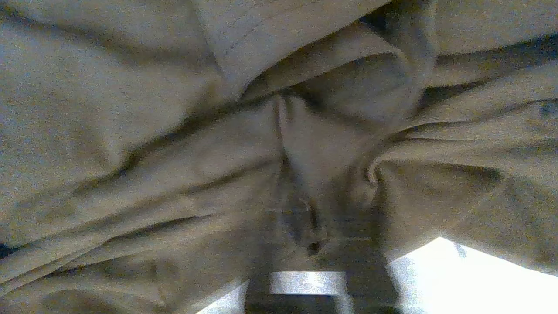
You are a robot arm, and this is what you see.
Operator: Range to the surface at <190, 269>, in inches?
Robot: It's about 6.2 inches away.
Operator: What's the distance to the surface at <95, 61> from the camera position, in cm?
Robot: About 12.3 centimetres.
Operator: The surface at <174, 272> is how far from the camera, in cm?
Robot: The depth is 16.0 centimetres.
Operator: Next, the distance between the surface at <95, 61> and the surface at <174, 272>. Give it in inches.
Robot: roughly 4.6 inches
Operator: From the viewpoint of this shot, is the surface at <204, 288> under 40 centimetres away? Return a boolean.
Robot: true
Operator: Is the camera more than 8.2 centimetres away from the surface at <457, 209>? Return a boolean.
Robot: true
